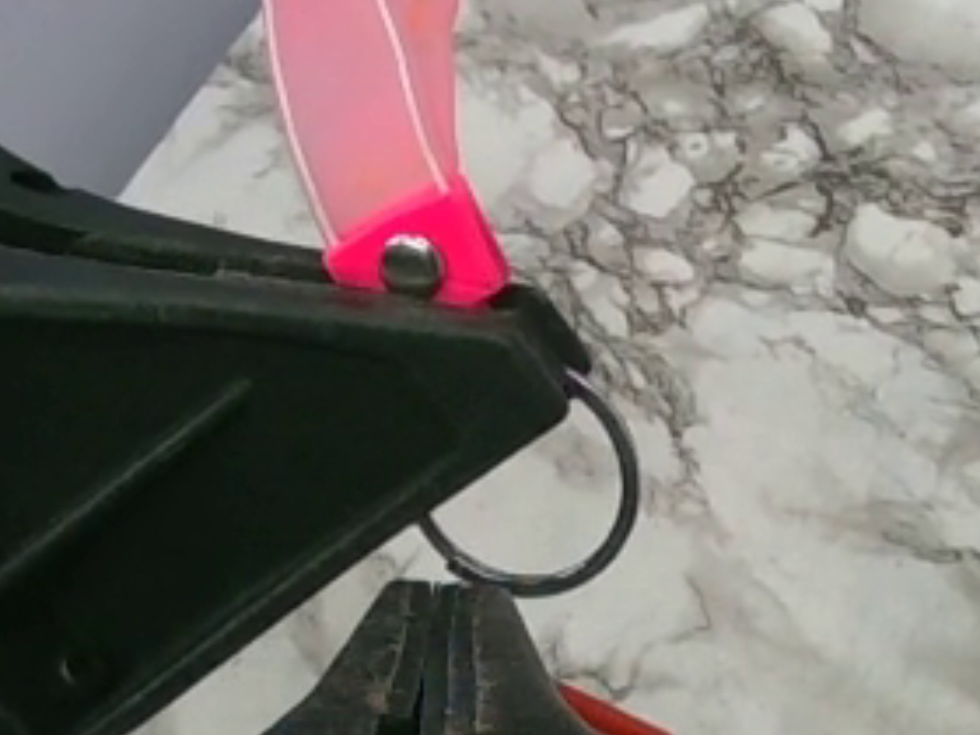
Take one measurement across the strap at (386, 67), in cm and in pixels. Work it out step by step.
Real size ≈ 2.1 cm
Edge pixels: (278, 87), (453, 56)
Apparent size = √((453 - 278)² + (87 - 56)²) = 178 px
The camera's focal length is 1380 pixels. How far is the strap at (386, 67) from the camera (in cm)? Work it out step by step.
Distance from the camera = focal length × real size / apparent size = 1380 × 2.1 / 178 = 16.3 cm
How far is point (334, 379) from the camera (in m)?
0.156
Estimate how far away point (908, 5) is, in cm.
42.2
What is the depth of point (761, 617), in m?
0.352
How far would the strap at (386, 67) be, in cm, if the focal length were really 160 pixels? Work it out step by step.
Distance from the camera = focal length × real size / apparent size = 160 × 2.1 / 178 = 1.9 cm
